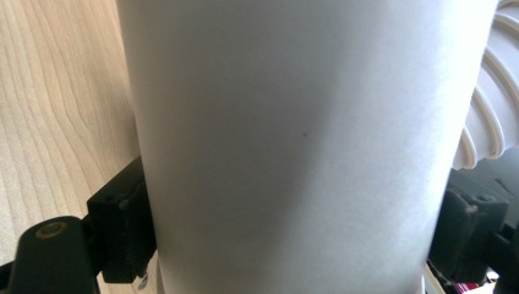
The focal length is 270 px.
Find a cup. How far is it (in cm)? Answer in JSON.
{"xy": [294, 152], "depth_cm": 4.7}
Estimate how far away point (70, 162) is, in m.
0.175
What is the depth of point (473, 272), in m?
0.066
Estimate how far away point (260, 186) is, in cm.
5.0
